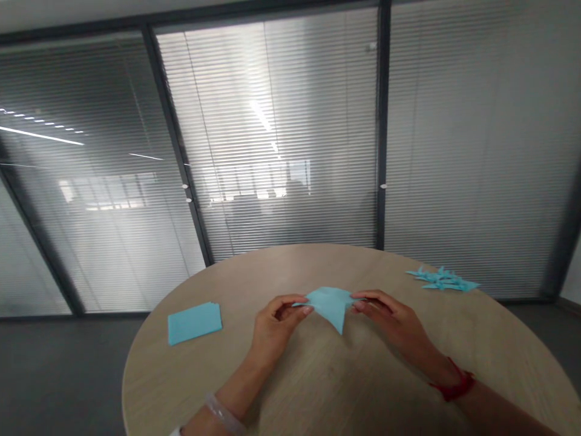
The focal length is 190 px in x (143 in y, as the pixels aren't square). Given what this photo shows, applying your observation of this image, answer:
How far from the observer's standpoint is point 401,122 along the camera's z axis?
1.047 m

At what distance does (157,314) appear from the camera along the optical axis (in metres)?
0.467

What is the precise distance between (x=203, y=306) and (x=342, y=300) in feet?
1.254

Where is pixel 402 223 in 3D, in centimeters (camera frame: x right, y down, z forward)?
(66.1, 4.7, 117.7)

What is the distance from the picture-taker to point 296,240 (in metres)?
1.937

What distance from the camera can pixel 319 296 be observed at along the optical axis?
1.053ft

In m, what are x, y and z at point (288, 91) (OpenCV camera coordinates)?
(-0.021, -1.547, 1.793)

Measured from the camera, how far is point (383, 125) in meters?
1.025

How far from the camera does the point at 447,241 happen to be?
1179mm

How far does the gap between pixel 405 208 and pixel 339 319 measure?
43.51 inches

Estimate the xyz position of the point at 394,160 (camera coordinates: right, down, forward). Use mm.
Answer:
(571, -421, 1095)

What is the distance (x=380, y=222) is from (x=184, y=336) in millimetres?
1142

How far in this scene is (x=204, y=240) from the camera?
4.018 feet

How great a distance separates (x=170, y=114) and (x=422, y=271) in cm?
144.2

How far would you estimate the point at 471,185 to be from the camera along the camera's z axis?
1131mm

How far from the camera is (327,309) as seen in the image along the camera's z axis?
29.8cm

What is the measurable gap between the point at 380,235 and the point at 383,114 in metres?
0.871
